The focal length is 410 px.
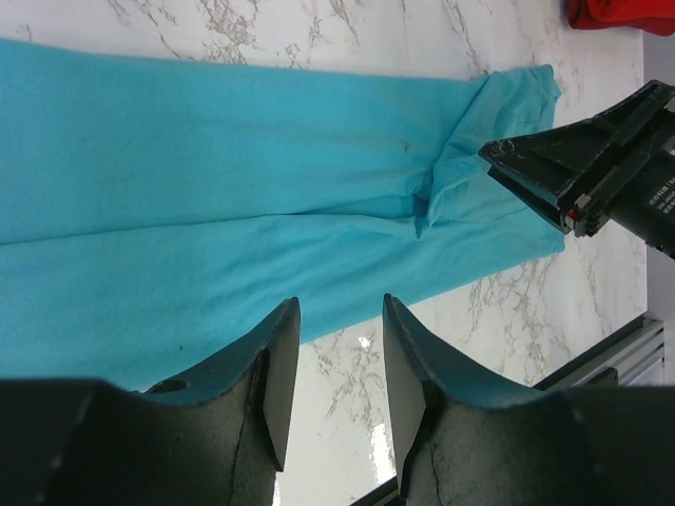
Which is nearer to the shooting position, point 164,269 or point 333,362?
point 164,269

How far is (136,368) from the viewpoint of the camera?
0.855 feet

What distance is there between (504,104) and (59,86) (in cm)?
40.3

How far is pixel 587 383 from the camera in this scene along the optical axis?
599 millimetres

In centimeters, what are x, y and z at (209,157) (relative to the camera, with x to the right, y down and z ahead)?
(-9.1, -6.6, 27.9)

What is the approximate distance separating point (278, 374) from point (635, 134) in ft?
0.956

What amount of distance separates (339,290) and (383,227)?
2.55 inches

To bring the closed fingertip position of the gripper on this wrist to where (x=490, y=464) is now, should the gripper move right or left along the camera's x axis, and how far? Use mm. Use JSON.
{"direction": "right", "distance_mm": 20}

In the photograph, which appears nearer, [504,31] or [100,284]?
[100,284]

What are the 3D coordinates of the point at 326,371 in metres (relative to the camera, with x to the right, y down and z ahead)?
(-0.014, 0.098, 0.346)

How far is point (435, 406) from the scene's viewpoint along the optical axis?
0.066m

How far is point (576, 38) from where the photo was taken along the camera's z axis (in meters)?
0.534

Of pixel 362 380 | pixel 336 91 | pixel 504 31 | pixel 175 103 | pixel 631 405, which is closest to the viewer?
pixel 631 405

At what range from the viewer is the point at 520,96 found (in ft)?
1.483

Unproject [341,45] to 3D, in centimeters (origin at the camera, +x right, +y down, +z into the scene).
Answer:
(-0.2, -17.1, 33.5)

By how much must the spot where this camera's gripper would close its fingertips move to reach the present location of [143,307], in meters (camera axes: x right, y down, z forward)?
(-0.125, 0.015, 0.112)

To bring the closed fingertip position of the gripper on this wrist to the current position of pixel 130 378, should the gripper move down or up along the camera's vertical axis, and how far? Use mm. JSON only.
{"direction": "down", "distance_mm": 60}

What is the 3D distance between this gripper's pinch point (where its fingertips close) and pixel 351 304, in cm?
20.3

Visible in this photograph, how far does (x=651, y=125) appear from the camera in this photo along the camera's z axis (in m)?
0.273

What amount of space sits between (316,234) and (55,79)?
0.620ft

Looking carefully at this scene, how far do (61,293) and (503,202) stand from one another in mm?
402

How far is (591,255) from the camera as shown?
1.935 feet

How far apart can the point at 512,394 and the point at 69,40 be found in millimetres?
288

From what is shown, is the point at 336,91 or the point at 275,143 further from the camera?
the point at 336,91

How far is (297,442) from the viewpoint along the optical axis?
0.334m

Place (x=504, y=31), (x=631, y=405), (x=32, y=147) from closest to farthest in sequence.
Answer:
(x=631, y=405)
(x=32, y=147)
(x=504, y=31)

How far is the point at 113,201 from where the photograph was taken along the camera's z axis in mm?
249
